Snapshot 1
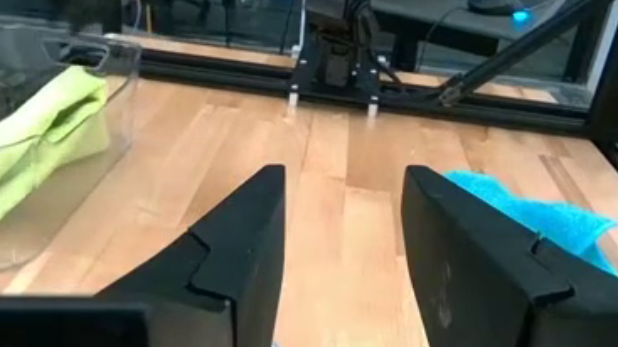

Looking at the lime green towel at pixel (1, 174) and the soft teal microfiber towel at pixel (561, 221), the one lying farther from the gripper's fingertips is the soft teal microfiber towel.
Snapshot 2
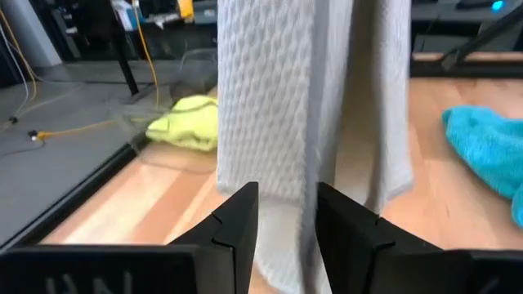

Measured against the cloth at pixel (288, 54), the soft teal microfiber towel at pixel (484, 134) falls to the right in the image.
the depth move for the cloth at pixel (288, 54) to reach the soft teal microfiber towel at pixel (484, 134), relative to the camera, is farther
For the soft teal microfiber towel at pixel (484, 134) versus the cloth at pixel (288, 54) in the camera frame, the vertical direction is down.
